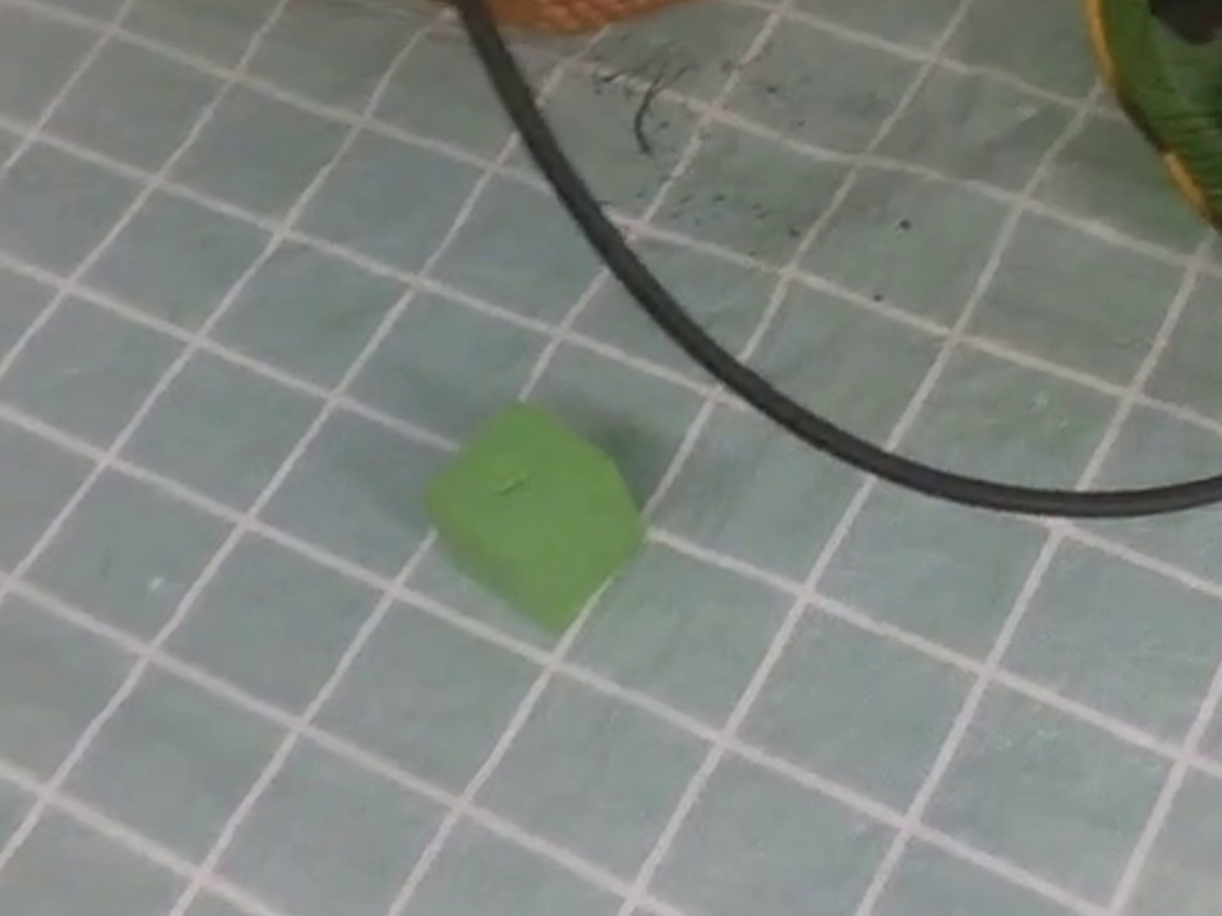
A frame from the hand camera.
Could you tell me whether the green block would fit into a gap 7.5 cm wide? yep
